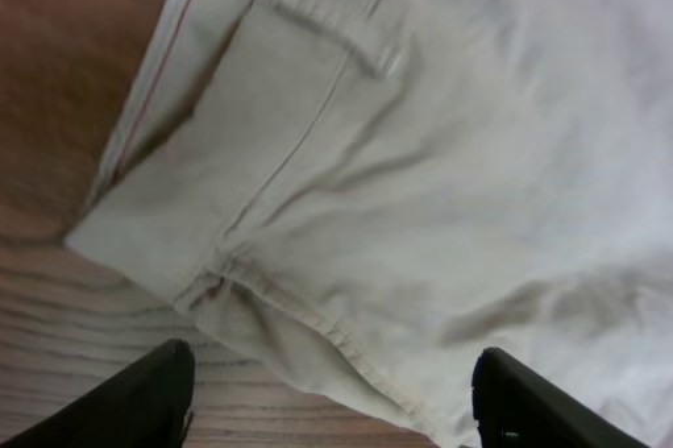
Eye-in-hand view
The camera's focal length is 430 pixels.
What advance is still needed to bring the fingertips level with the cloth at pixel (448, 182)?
109 mm
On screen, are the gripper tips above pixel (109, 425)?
yes
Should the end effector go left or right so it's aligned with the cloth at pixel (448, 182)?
right
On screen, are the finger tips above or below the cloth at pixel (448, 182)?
below
